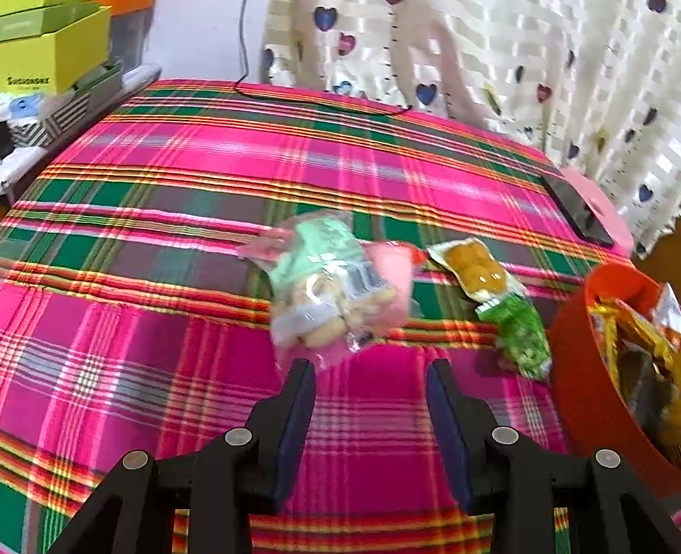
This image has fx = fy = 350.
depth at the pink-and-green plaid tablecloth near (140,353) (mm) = 180
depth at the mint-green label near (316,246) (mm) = 189
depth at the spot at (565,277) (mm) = 313
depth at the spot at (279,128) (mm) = 409
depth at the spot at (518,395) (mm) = 208
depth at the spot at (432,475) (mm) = 164
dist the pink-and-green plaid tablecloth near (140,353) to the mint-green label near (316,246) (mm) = 121
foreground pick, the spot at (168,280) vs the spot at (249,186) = spot at (168,280)
